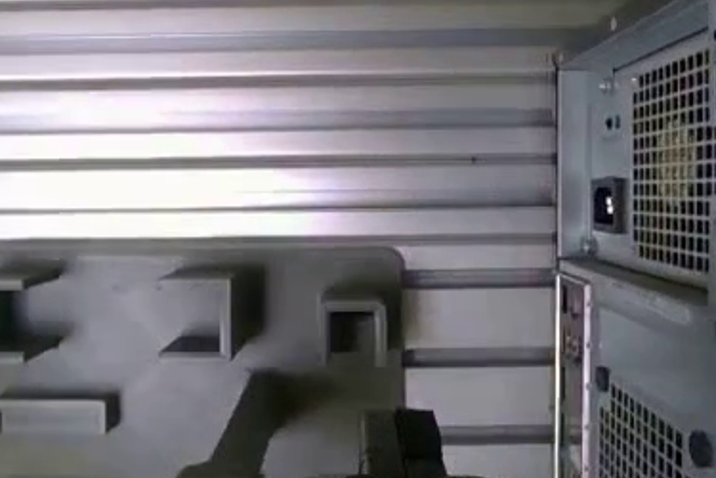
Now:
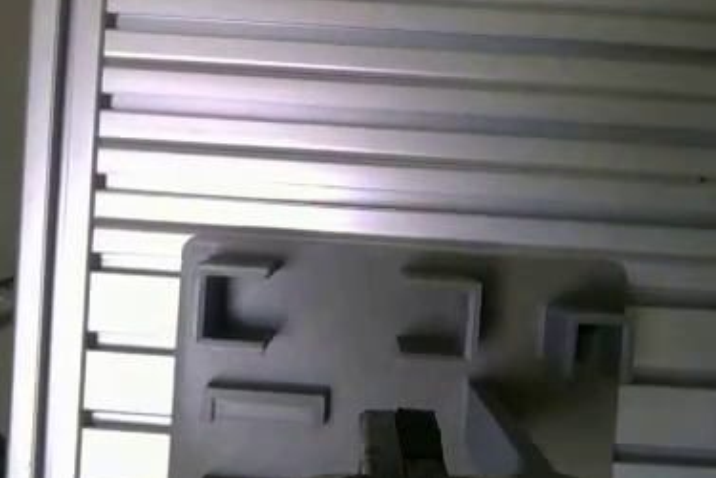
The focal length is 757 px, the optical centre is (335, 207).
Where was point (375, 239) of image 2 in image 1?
[148, 242]
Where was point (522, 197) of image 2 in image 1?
[294, 190]
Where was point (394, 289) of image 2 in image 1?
[171, 290]
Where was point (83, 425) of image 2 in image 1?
out of view
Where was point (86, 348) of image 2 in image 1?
out of view
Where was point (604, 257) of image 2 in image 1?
[381, 243]
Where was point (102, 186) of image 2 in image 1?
out of view
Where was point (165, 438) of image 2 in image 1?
out of view
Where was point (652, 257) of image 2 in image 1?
[427, 239]
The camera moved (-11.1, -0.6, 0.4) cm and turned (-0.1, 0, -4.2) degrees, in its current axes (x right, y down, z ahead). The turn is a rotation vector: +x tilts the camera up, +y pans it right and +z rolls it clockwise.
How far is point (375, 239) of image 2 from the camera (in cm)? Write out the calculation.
Same point in image 1: (148, 242)
Lens distortion: small
Corrected for the turn = (148, 242) rotated by (0.1, 0, 4.2) degrees = (146, 227)
Parallax in x = 146 - 375 = -229 px
Pixels from centre = 146 - 335 = -189 px
Depth = (focal length * move right - pixels from centre * move ahead) / parallax = (757 * (-11.1) - (-189) * 0.4) / (-229) = (-8402.7 - (-75.6)) / (-229) = -8327.1 / (-229) = 36.4 cm
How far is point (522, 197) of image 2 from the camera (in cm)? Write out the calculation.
Same point in image 1: (294, 190)
Lens distortion: small
Corrected for the turn = (294, 190) rotated by (0.1, 0, 4.2) degrees = (295, 186)
Parallax in x = 295 - 522 = -227 px
Pixels from centre = 295 - 335 = -40 px
Depth = (focal length * move right - pixels from centre * move ahead) / parallax = (757 * (-11.1) - (-40) * 0.4) / (-227) = (-8402.7 - (-16)) / (-227) = -8386.7 / (-227) = 36.9 cm
